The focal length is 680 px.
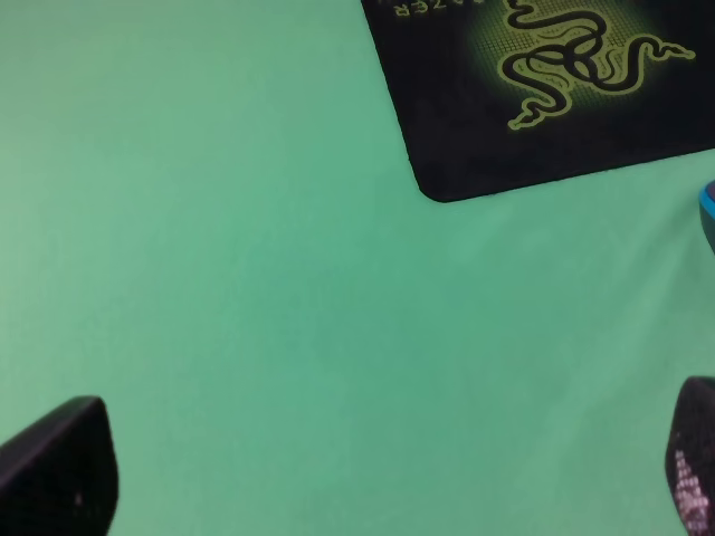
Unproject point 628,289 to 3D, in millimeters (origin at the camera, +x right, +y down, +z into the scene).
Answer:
(158, 11, 405)

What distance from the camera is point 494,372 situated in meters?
0.378

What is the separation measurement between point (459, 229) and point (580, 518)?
18.4cm

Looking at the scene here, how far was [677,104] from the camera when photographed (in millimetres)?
483

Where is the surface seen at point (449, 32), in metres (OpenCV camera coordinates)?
(0.068, -0.188, 0.536)

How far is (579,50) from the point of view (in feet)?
1.685

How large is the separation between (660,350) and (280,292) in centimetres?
22.1

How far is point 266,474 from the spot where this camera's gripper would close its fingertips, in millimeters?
245

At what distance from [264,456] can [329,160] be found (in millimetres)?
211

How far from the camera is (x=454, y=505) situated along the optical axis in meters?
0.339

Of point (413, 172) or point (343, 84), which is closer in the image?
point (413, 172)

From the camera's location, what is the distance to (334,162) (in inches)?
18.55

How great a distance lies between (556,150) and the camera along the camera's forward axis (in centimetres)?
46.6

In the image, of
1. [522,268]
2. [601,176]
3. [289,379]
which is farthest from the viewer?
[601,176]

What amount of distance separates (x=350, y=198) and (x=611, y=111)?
0.646 feet

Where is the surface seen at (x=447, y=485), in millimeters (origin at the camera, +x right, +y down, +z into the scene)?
(43, 108, 345)

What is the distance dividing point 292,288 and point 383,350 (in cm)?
7.0

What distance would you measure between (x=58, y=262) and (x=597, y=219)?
1.122 feet

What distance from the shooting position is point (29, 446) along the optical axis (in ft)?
0.336

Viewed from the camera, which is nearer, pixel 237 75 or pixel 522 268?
pixel 522 268

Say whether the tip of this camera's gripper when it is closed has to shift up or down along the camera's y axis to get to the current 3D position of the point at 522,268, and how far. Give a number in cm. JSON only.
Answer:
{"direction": "up", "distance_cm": 3.2}

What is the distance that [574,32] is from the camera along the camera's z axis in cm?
52.4

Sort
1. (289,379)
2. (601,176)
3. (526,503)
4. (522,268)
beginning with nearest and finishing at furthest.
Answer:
(526,503)
(289,379)
(522,268)
(601,176)

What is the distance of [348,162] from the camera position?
1.545ft

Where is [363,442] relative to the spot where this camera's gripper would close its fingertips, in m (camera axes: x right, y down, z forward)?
(-0.003, 0.060, 0.235)

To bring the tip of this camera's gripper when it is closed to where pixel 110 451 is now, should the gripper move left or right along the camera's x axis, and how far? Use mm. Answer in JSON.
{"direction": "left", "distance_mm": 49}

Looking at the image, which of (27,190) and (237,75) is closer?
(27,190)
